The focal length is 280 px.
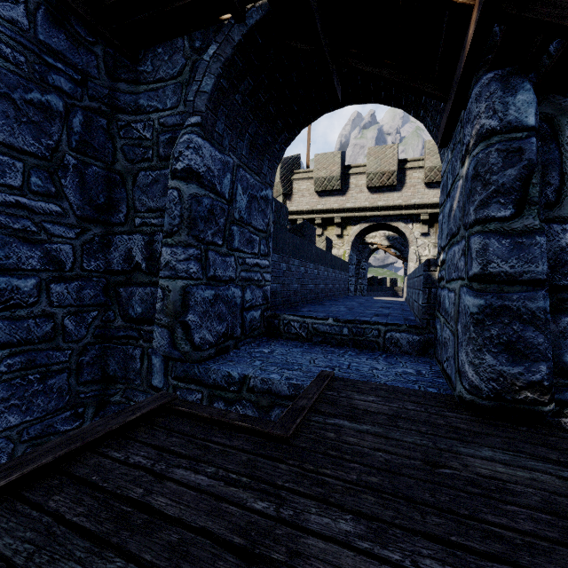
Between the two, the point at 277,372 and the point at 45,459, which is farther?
the point at 277,372

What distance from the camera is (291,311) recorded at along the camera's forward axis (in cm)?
551

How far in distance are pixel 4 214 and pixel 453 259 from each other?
188 inches

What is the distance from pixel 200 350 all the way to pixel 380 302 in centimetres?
796

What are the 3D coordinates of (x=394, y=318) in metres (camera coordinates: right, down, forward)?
(2.06, 0.64, 5.30)

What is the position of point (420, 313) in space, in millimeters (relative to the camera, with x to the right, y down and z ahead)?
(2164, 472, 4512)

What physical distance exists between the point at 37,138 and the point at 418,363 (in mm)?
5440

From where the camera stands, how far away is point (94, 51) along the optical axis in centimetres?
373

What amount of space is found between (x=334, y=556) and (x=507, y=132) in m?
2.88

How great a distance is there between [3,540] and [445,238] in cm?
437

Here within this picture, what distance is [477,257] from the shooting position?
7.52 feet

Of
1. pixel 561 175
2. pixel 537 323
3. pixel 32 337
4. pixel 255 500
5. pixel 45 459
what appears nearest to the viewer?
pixel 255 500

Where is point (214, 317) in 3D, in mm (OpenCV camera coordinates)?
(-922, 440, 3758)

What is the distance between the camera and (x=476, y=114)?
2400mm

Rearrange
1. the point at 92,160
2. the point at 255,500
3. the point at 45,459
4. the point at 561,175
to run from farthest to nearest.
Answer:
the point at 92,160, the point at 561,175, the point at 45,459, the point at 255,500

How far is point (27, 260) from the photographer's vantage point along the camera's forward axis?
3.17 m

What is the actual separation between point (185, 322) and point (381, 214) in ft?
40.8

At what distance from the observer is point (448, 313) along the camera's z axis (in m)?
3.19

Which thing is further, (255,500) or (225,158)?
(225,158)

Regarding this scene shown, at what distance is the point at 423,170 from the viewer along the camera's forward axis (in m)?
12.9

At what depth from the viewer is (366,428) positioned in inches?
82.0

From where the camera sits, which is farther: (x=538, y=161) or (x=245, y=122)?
(x=245, y=122)

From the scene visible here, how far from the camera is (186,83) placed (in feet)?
11.8
